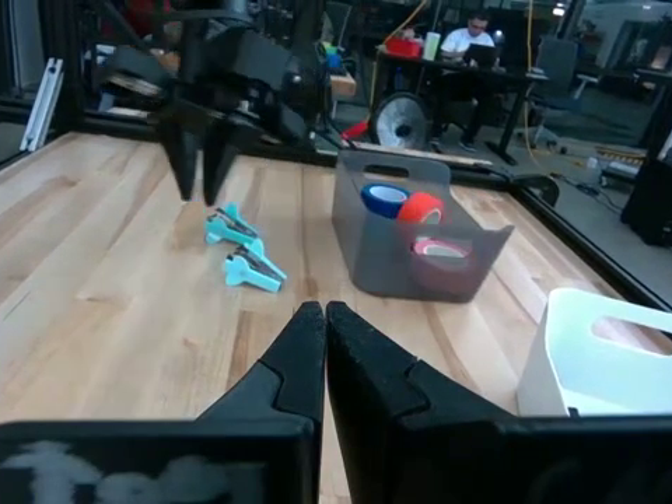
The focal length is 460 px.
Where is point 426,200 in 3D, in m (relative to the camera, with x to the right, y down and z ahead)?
(0.090, -0.052, 0.473)

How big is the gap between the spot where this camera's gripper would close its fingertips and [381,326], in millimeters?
282

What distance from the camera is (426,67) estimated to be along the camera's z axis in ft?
11.438

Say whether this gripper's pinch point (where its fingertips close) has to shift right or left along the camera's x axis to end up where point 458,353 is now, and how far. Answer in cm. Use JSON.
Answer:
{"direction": "right", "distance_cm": 9.8}

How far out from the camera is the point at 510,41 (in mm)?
3472

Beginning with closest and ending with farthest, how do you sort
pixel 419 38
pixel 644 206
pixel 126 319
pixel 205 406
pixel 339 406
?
pixel 339 406, pixel 205 406, pixel 126 319, pixel 644 206, pixel 419 38

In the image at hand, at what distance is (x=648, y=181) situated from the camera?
3031 millimetres

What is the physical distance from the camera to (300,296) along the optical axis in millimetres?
402

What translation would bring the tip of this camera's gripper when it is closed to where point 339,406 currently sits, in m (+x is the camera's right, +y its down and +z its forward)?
(0.001, 0.012, -0.019)

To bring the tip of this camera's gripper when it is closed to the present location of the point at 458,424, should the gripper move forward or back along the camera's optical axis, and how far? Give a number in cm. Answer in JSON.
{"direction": "back", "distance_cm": 6.5}

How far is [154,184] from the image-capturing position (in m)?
0.557

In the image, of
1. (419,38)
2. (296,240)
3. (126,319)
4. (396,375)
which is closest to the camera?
(396,375)

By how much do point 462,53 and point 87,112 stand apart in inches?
130.38

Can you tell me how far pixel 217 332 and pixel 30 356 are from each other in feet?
0.414

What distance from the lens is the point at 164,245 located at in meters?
0.433

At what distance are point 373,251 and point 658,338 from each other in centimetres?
28.5

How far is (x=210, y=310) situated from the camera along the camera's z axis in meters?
0.361

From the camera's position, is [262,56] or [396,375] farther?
[262,56]

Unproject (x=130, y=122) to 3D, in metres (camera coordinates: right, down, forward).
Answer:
(-0.331, -0.209, 0.704)

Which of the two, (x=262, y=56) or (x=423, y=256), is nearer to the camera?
(x=262, y=56)

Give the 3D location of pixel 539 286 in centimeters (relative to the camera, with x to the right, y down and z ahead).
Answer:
(21.4, 3.6, 50.6)

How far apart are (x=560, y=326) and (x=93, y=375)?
31.9 cm

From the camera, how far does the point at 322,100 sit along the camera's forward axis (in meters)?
0.728

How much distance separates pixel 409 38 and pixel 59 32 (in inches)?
127.30

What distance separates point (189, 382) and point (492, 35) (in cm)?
378.0

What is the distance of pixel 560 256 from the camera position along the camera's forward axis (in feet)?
1.921

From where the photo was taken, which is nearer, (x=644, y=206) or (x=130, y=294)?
(x=130, y=294)
